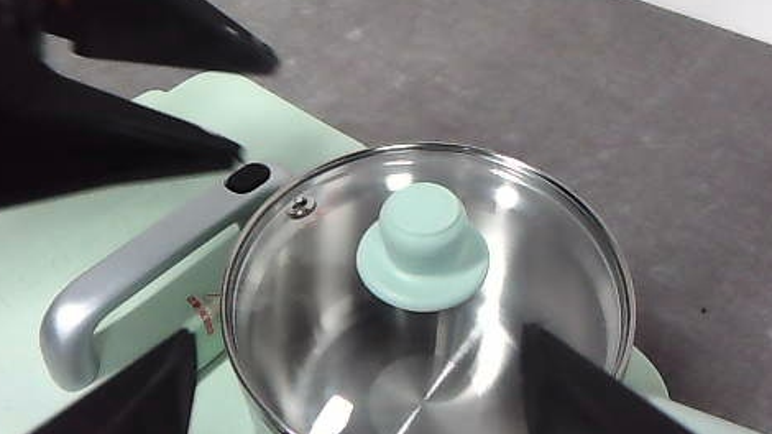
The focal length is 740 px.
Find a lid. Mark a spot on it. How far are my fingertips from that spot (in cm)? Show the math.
Where the fingertips would meet: pixel (362, 351), depth ≈ 12.3 cm
Lid: pixel (388, 278), depth ≈ 26.5 cm
Ahead = object depth - fingertip depth = 26.5 - 12.3 = 14.2 cm
Right of the fingertips ≈ 1.0 cm
Down from the fingertips ≈ 0.8 cm
Distance = sqrt(ahead^2 + right^2 + down^2) = sqrt(14.2^2 + 1.0^2 + 0.8^2) = 14.3 cm
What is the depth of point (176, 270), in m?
0.36
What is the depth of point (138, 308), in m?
0.35
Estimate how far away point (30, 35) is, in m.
0.24
